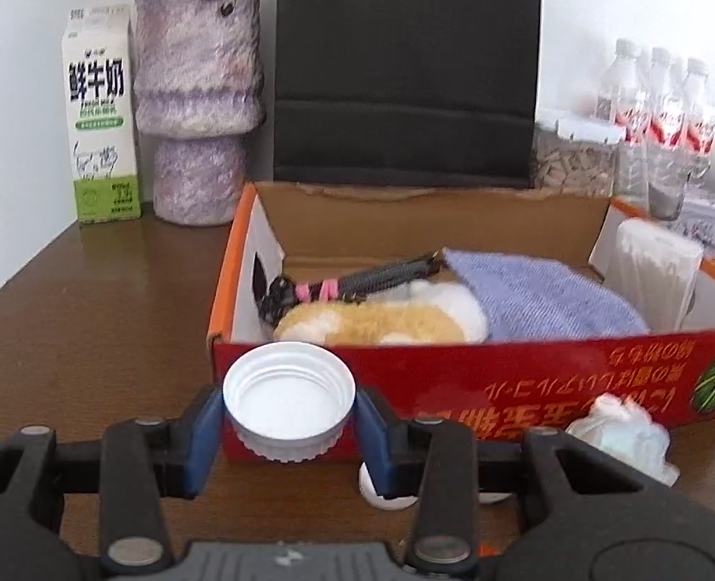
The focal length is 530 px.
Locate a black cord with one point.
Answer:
(366, 279)

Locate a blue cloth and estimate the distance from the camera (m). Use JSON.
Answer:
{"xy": [534, 301], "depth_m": 0.304}

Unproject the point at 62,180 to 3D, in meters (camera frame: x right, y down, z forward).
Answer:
(-0.379, -0.141, 0.591)

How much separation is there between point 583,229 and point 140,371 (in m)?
0.39

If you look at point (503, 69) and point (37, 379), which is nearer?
point (37, 379)

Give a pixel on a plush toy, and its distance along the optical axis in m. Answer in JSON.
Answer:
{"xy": [387, 322], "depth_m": 0.245}

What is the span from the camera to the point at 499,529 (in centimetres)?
20.9

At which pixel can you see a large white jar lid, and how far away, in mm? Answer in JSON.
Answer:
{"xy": [289, 401], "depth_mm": 137}

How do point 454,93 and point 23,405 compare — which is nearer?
point 23,405

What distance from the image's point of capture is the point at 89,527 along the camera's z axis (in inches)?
7.48

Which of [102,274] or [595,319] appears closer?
[595,319]

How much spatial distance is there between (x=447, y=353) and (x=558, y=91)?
50.0 cm

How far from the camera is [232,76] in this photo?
17.79 inches

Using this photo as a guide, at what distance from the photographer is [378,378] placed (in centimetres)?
21.7

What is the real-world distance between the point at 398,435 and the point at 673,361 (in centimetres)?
20.6

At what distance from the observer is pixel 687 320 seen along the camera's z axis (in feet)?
1.09

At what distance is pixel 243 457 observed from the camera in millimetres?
237

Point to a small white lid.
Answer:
(372, 493)

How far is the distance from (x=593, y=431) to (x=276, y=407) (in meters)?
0.12

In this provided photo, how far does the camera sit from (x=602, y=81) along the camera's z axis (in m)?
0.55

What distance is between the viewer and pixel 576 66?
1.855ft

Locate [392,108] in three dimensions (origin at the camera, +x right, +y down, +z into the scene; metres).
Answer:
(0.036, -0.171, 0.477)

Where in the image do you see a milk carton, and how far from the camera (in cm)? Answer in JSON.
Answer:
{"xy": [100, 114], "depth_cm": 46.9}
